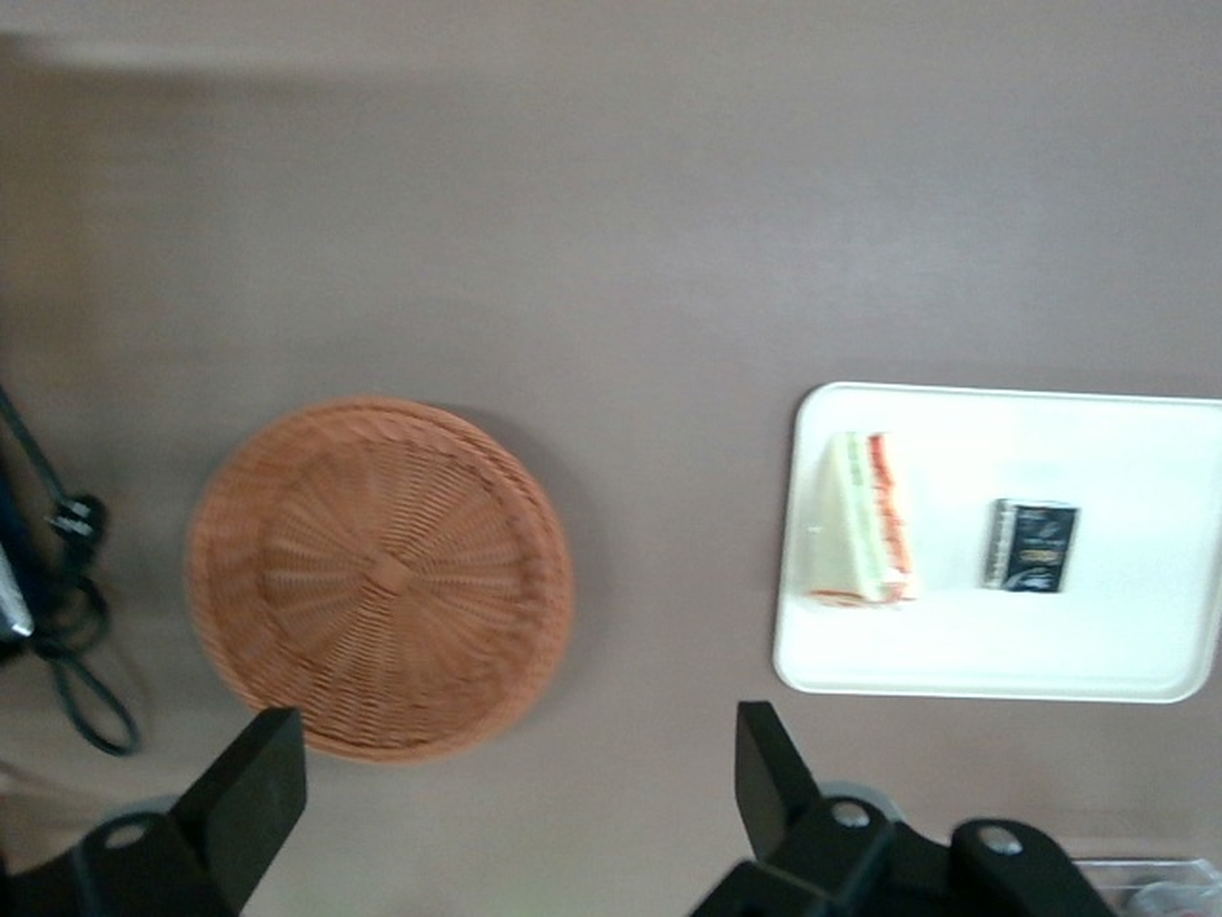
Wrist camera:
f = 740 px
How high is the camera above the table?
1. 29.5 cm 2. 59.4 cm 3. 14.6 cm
2. 59.4 cm
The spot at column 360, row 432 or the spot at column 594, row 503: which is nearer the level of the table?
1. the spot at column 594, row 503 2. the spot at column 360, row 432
1. the spot at column 594, row 503
